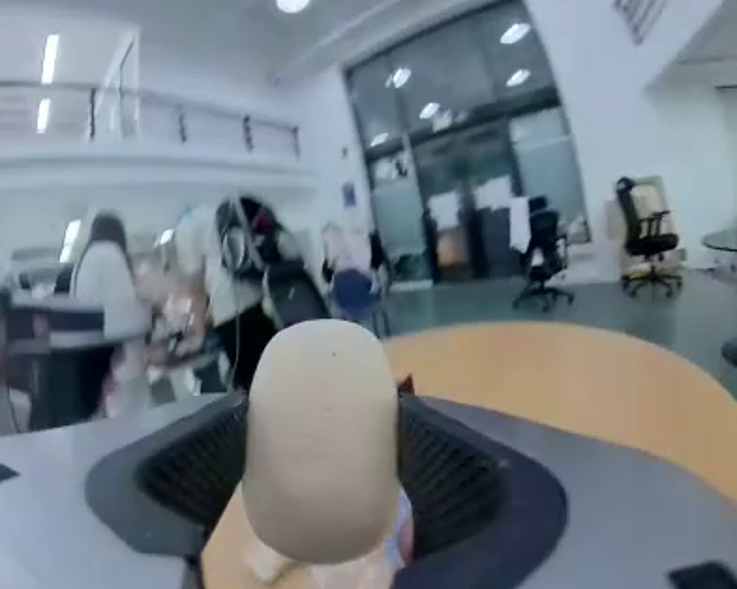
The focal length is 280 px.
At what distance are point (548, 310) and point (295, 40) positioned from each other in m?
5.904

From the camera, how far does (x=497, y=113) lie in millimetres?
3596

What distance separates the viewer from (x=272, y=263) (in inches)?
44.90

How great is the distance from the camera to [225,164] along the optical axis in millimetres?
3548

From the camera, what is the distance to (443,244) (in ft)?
15.144

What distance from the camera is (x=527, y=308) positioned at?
2928 mm

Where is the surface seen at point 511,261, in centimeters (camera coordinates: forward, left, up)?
(415.0, -218.2, 45.6)

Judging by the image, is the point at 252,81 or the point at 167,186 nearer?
the point at 167,186

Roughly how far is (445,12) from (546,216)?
147.80 inches

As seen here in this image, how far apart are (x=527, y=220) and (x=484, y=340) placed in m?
2.124

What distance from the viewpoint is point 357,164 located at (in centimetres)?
464.9

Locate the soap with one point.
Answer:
[321, 430]

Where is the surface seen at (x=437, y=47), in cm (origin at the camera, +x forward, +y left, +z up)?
(360.4, -127.6, 396.2)

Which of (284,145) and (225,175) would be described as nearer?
(225,175)

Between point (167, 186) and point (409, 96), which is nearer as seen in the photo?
point (167, 186)

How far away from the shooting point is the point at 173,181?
10.019ft

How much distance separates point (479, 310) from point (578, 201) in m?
2.210

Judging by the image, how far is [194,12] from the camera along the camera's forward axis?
263.8 centimetres
